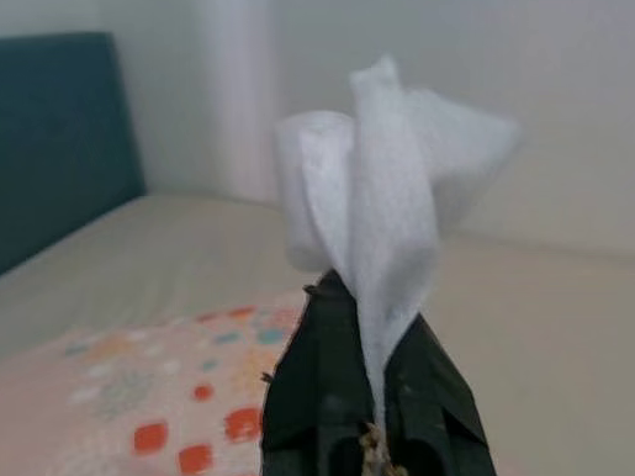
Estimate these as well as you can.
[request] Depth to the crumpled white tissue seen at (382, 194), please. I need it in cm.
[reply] 7.9 centimeters
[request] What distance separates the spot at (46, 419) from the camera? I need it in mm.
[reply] 434 millimeters
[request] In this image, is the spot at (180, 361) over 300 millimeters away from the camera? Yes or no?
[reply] Yes
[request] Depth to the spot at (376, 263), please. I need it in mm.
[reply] 77 millimeters
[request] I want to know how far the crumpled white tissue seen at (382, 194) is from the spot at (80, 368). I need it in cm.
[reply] 50.2 centimeters
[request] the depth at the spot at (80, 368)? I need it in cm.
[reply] 49.6 centimeters
